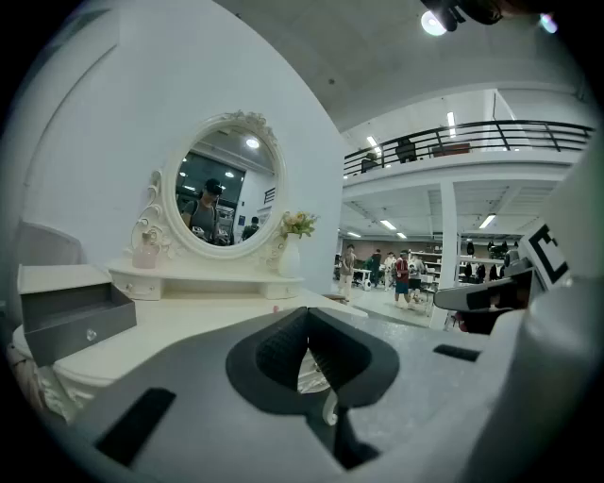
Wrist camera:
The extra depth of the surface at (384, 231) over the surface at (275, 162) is 424 cm.
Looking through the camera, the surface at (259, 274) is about 61 cm away.
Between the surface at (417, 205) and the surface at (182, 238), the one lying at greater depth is the surface at (417, 205).
